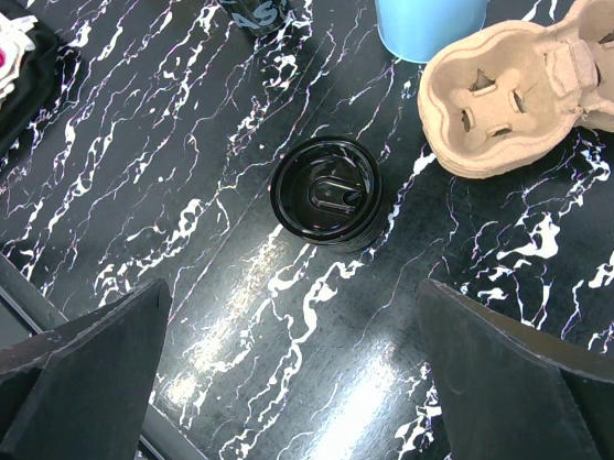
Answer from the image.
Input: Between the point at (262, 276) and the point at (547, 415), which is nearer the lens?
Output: point at (547, 415)
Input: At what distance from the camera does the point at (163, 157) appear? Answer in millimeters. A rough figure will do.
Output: 498
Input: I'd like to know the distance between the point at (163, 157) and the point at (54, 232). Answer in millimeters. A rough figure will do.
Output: 169
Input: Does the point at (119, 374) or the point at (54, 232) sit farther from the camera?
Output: point at (54, 232)
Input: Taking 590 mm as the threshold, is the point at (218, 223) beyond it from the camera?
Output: No
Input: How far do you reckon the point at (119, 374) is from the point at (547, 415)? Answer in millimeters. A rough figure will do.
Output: 94
